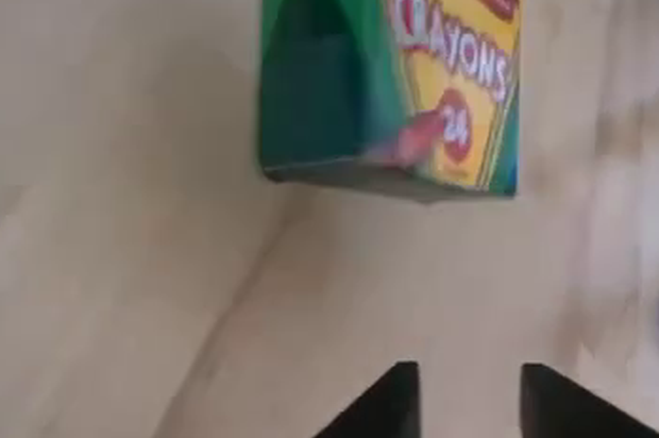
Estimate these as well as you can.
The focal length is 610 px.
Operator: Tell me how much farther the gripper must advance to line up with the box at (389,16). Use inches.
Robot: 1.1 in.
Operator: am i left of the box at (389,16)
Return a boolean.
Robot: False
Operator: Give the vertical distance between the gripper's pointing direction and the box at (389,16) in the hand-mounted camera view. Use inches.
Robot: 2.5 in up.
